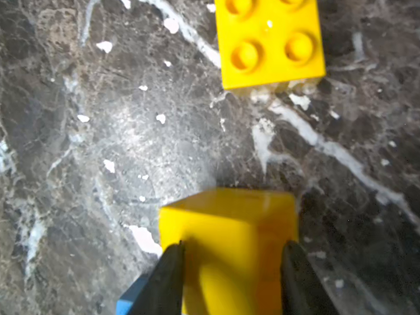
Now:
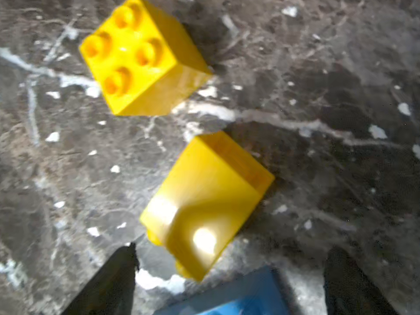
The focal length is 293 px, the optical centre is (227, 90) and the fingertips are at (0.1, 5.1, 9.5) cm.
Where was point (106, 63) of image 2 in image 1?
[241, 27]
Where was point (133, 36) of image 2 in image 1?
[287, 16]
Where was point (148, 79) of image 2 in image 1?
[282, 73]
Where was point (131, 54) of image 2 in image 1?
[279, 37]
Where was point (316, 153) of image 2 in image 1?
[383, 224]
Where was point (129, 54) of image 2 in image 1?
[274, 35]
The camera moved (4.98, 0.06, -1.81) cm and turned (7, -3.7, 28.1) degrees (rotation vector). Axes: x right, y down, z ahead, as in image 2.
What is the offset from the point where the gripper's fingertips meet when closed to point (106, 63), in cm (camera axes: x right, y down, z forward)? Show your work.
Match in image 1: (241, 27)
Lens distortion: small
Corrected for the turn = (241, 27) rotated by (-7, 3.7, -28.1) degrees = (237, 59)
Disparity in x = 237 − 106 = 131 px
Pixels from centre = 237 − 227 = 10 px
Depth = (focal length × move right − pixels from centre × move ahead) ÷ disparity = (293 × 4.98 − 10 × (-1.81)) ÷ 131 = (1459.14 − (-18.1)) ÷ 131 = 1477.24 ÷ 131 = 11.3 cm
Right of the camera = (x − centre x) × depth ÷ focal length = (106 − 227) × 11.3 ÷ 293 = -4.7 cm
Down from the camera = (y − centre y) × depth ÷ focal length = (63 − 90) × 11.3 ÷ 293 = -1.0 cm
Offset = (right, down, depth) − fingertips = (-4.7, -1.0, 11.3) − (0.1, 5.1, 9.5) = (-4.8, -6.1, 1.8) cm
Would the fingertips close on that exact spot? no
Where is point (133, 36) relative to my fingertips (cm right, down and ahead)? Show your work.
Match in image 1: (287, 16)
Lens distortion: small
Corrected for the turn = (287, 16) rotated by (-7, 3.7, -28.1) degrees = (271, 28)
Disparity in x = 271 − 133 = 138 px
Pixels from centre = 271 − 227 = 44 px
Depth = (focal length × move right − pixels from centre × move ahead) ÷ disparity = (293 × 4.98 − 44 × (-1.81)) ÷ 138 = (1459.14 − (-79.64)) ÷ 138 = 1538.78 ÷ 138 = 11.2 cm
Right of the camera ≈ -3.6 cm
Down from the camera ≈ -1.9 cm
Offset = (right, down, depth) − fingertips = (-3.6, -1.9, 11.2) − (0.1, 5.1, 9.5) = (-3.7, -7.0, 1.7) cm
Would the fingertips close on that exact spot? no
